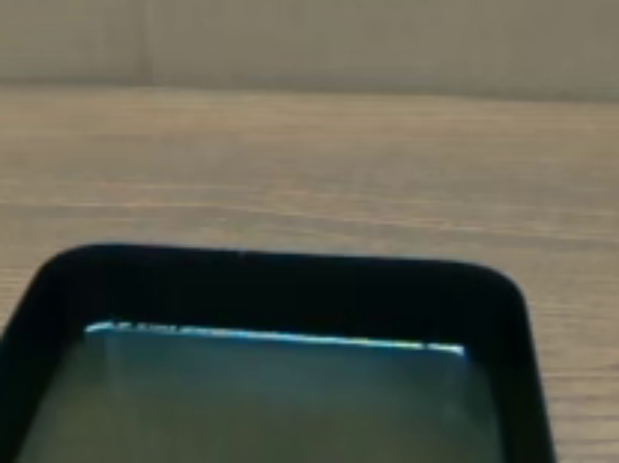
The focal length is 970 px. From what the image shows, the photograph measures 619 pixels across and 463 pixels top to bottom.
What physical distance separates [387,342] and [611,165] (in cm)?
21.1

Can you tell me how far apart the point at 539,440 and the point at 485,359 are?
6.3cm

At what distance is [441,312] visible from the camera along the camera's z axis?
0.389 m

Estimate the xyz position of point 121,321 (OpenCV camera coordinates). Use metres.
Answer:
(-0.078, 0.036, 0.401)

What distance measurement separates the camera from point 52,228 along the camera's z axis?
1.569ft

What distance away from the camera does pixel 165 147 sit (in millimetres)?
556

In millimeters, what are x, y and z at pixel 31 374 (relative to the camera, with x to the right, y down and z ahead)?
(-103, 52, 358)

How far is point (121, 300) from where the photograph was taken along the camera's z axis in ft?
1.304

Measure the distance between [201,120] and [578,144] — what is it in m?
0.219

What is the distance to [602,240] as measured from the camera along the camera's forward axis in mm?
477

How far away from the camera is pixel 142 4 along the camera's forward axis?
1.969 feet

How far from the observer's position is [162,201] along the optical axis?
50.2cm

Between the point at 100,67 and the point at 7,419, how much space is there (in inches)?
13.28

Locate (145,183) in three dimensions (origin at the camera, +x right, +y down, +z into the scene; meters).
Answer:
(-0.089, -0.026, 0.518)

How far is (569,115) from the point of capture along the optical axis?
1.952 ft

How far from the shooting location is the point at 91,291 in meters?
0.392
